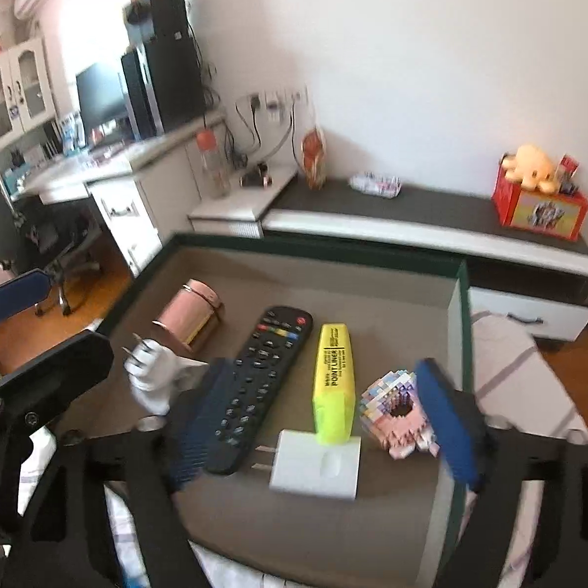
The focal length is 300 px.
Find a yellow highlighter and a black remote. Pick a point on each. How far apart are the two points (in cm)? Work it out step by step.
Yellow highlighter: at (332, 381), depth: about 18.7 cm
Black remote: at (261, 381), depth: about 20.4 cm
Difference in the image plane: about 5.0 cm
Depth difference = 20.4 - 18.7 = 1.7 cm
Straight-line distance = sqrt(difference in the image plane^2 + depth difference^2) = sqrt(5.0^2 + 1.7^2) = 5.3 cm
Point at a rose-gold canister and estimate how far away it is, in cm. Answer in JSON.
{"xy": [190, 314], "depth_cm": 22.8}
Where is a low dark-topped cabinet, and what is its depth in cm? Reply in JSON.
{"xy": [426, 216], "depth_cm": 92.9}
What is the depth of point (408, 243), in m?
0.856
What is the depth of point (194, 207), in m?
1.046
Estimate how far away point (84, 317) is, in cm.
128.8
